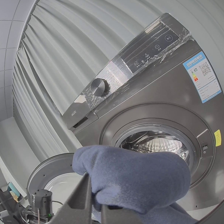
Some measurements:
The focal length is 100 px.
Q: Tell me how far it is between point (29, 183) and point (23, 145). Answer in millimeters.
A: 3871 mm
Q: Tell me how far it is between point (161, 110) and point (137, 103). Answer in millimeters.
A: 71 mm
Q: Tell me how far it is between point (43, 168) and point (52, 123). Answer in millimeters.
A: 1104 mm
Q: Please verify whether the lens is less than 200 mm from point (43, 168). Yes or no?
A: no
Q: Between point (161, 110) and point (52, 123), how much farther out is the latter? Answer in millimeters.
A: 960 mm
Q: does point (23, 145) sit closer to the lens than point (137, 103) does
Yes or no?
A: no
